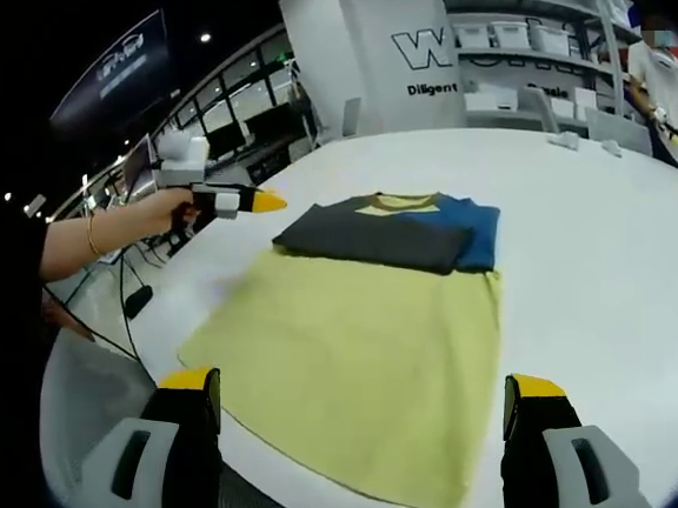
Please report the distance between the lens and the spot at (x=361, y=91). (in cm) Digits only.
212.8

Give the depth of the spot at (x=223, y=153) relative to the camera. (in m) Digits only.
2.527

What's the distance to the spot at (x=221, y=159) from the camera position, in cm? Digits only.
251.4

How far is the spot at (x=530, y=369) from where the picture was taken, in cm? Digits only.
14.3

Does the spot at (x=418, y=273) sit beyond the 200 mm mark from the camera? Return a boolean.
True

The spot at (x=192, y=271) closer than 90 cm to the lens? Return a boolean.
True

